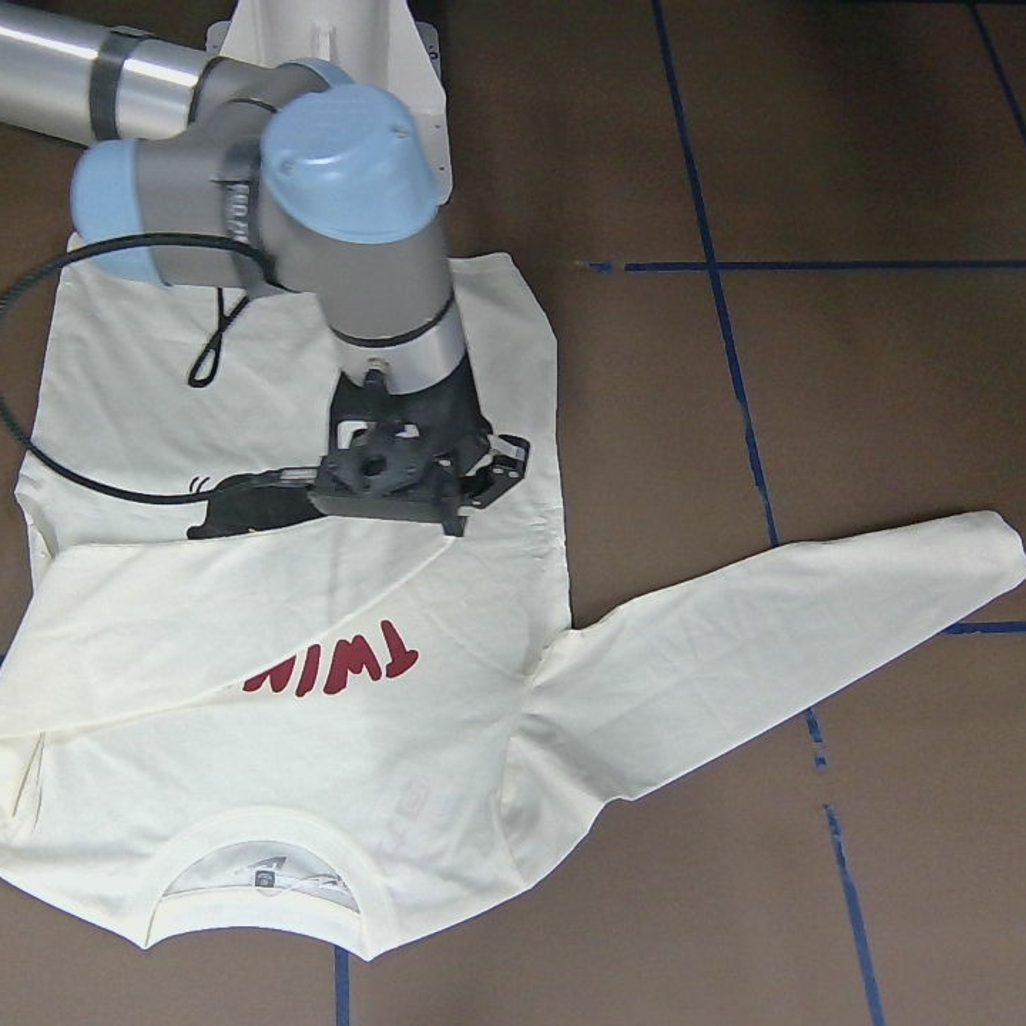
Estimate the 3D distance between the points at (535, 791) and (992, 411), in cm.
60.1
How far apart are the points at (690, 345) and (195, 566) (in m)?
0.528
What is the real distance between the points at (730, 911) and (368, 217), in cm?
59.7
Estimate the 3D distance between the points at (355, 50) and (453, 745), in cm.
65.4
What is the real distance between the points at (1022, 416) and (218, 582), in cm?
79.2
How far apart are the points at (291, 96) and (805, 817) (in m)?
0.660
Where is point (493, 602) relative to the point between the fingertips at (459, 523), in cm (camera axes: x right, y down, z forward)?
3.7, 6.9, 12.1
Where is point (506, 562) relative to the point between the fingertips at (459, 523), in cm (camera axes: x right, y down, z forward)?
5.0, 3.4, 13.3
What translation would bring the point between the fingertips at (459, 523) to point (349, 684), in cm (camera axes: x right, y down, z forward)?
-8.6, 13.5, 8.5
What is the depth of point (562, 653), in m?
0.824
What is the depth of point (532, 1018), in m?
0.725
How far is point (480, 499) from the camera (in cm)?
68.0
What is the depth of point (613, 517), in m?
0.897
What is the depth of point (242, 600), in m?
0.839
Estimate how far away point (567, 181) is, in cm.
106.6
